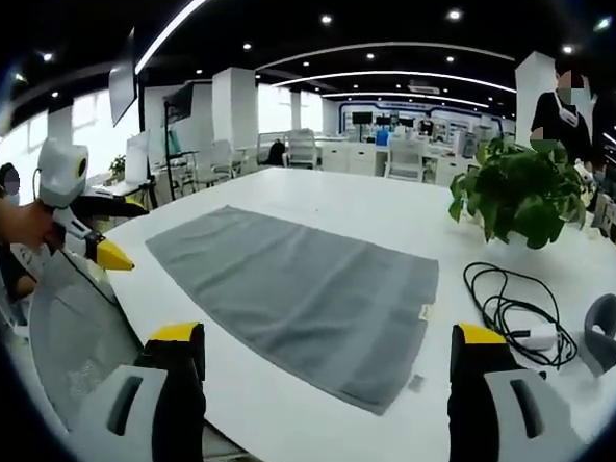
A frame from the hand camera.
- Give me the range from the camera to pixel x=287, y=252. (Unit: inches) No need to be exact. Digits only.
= 19
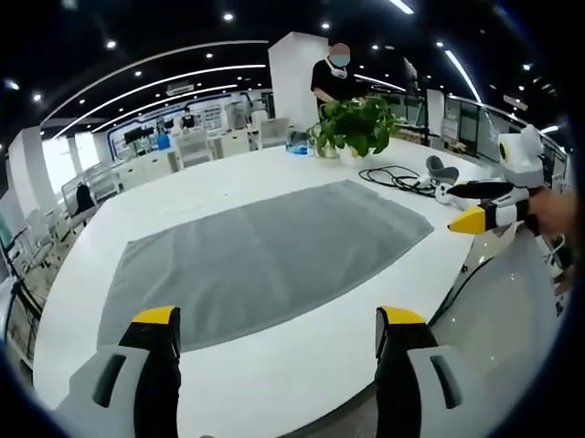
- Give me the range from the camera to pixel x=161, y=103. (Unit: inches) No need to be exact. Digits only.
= 176
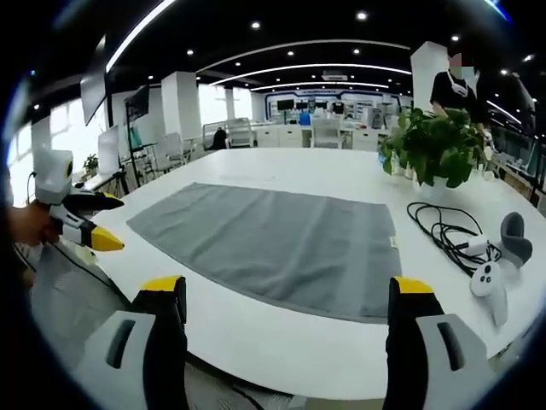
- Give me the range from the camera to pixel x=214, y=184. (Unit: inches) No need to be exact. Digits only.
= 26
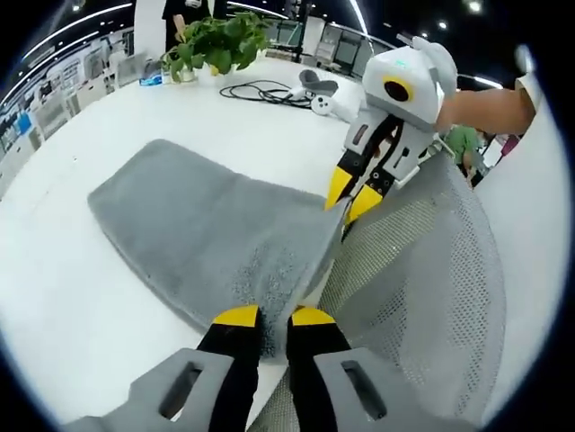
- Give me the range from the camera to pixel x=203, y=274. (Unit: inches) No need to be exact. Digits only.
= 6
